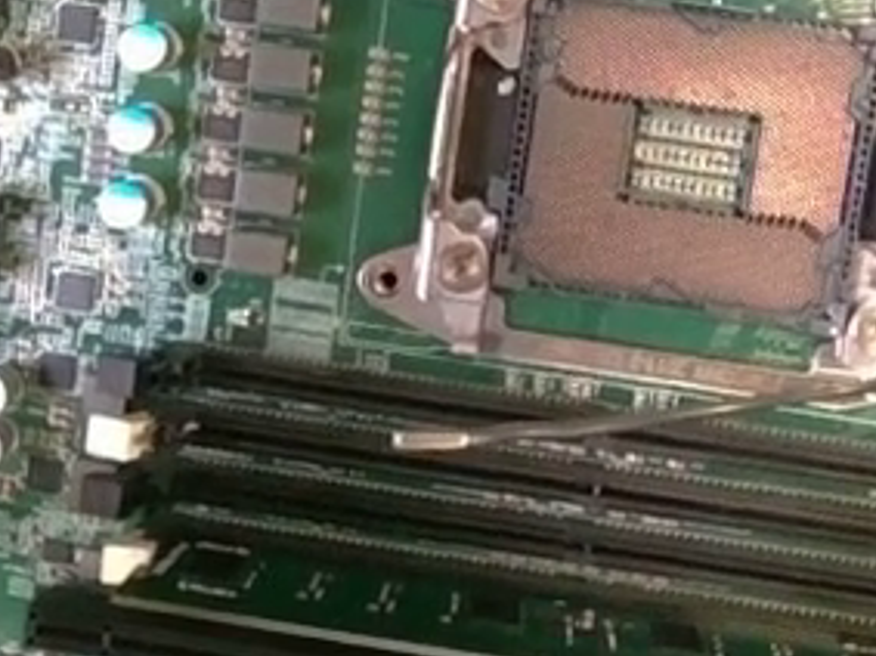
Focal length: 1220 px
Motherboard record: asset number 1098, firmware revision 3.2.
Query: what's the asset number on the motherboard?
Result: Asset number 1098
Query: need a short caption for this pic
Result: Close-up of a green circuit board with a square CPU socket above a row of long dark slots.
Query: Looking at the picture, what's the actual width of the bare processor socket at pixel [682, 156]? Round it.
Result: 2 inches
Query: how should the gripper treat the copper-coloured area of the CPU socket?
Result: Keep the fingers off it, since the fine contacts bend easily.
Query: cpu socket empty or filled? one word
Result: Empty
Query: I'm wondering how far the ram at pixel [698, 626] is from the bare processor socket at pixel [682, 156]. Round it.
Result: 3 inches
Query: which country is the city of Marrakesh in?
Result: Marrakesh is in Morocco.
